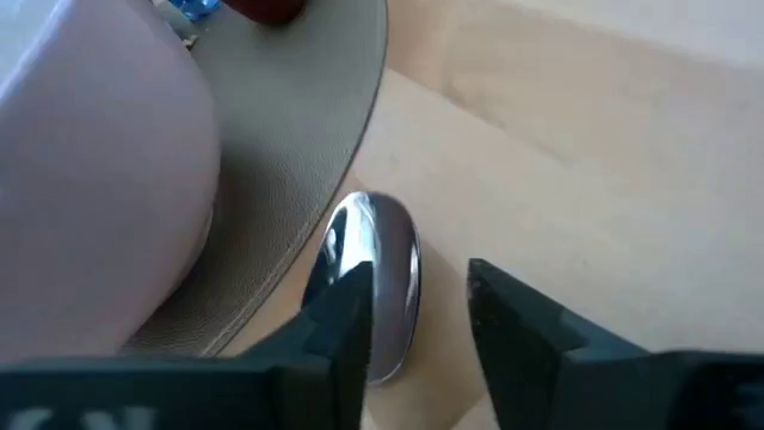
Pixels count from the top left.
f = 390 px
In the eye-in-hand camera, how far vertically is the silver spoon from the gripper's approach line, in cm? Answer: 1.0 cm up.
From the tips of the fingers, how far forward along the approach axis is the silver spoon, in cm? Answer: 0.8 cm.
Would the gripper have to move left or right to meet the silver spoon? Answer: Left.
